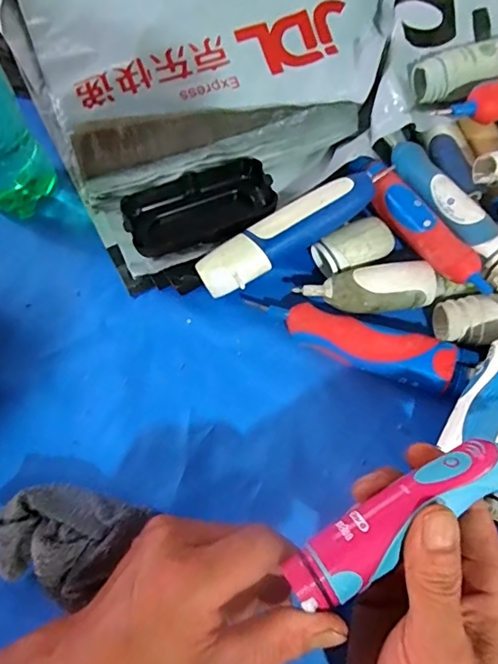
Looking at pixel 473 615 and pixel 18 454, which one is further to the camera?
pixel 18 454

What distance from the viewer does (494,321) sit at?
32.9 centimetres

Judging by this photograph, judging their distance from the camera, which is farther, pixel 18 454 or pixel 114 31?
pixel 114 31

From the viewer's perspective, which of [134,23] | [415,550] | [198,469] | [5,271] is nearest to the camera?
[415,550]

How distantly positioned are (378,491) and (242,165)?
25.7 centimetres

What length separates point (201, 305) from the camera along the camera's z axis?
36.5cm

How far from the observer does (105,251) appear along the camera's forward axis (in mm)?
383

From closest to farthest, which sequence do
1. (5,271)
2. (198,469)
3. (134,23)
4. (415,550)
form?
(415,550) < (198,469) < (5,271) < (134,23)

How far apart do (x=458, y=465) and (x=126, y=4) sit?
44.3 centimetres

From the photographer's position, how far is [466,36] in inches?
15.57

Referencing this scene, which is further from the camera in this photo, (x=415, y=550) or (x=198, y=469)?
(x=198, y=469)

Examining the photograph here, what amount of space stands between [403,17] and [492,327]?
255 mm

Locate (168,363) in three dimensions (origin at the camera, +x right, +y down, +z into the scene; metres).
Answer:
(-0.057, 0.022, 0.350)

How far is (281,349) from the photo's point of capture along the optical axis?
1.164 feet

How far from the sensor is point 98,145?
0.382 meters

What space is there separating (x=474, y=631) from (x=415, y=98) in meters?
0.356

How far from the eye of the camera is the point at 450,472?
0.243 m

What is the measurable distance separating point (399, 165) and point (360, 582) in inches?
10.92

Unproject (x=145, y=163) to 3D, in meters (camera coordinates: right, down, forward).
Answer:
(-0.084, -0.136, 0.398)

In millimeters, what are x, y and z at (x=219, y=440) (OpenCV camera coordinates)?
(-20, 73, 334)

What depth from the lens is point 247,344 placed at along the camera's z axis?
0.358 m

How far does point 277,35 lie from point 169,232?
0.205m

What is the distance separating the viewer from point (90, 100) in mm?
406
